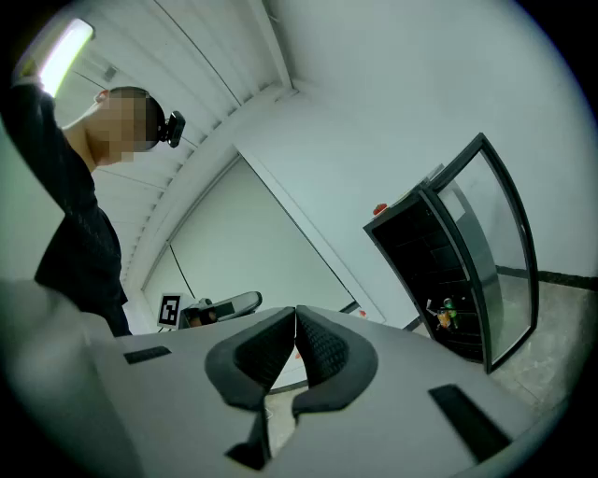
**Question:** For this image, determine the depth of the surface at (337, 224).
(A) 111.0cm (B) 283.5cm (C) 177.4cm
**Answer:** A

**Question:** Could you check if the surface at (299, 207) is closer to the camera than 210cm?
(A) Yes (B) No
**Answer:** A

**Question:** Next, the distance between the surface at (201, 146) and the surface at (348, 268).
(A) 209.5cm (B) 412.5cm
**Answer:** A

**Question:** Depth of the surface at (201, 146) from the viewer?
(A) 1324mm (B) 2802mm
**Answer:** A

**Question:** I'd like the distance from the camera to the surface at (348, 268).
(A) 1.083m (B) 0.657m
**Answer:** A

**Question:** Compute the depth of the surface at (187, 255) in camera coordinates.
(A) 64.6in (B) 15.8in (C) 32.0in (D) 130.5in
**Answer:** A

